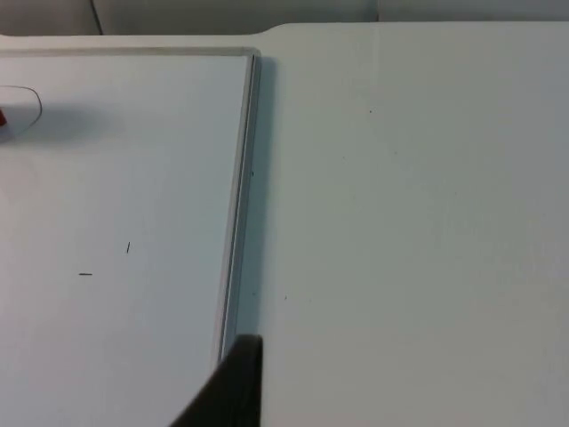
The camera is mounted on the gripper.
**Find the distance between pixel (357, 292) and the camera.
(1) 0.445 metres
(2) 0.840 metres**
(1)

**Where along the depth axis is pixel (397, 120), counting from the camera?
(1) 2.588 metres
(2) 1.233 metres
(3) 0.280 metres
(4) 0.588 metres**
(4)

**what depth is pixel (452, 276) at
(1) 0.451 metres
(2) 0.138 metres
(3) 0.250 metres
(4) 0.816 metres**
(1)

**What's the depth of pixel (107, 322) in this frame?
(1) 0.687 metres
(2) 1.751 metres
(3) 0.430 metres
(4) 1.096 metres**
(3)

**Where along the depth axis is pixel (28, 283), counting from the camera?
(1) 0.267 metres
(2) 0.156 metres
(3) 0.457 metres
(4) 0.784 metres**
(3)

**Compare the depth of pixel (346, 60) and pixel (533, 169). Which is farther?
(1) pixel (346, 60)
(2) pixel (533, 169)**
(1)

